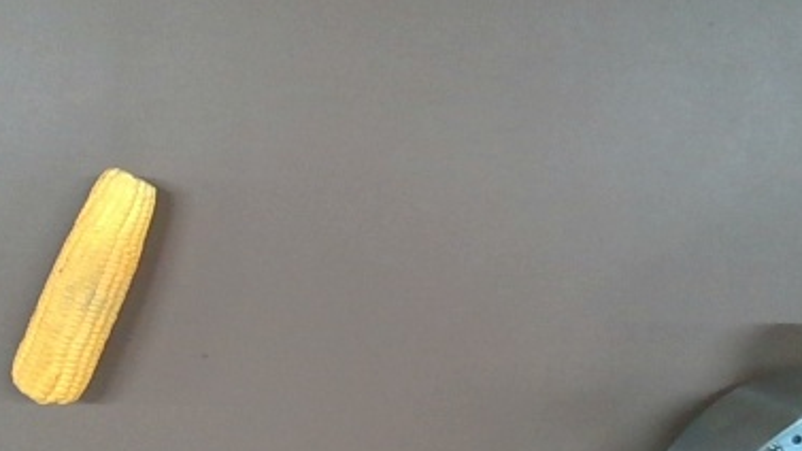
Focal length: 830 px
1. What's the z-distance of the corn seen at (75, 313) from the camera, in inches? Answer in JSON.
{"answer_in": 20.0}
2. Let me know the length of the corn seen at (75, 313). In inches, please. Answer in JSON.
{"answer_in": 6.0}
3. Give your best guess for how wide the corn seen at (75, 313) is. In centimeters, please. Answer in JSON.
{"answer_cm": 4.6}
